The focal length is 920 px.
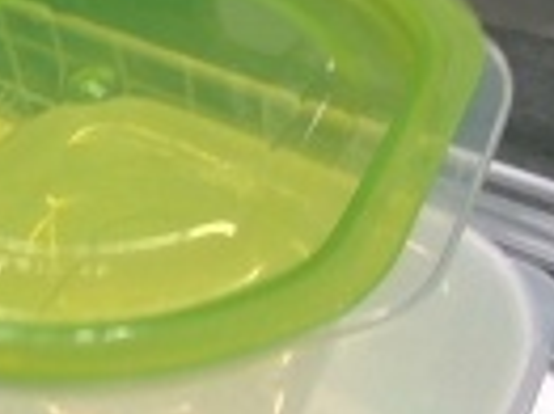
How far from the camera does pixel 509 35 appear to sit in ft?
5.546

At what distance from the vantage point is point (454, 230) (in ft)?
0.588

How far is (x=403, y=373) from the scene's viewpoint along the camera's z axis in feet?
0.555

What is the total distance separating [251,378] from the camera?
16.7 centimetres

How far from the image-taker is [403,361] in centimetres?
17.1

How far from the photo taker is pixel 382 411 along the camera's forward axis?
0.538 ft

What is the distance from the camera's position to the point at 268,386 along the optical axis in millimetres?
167
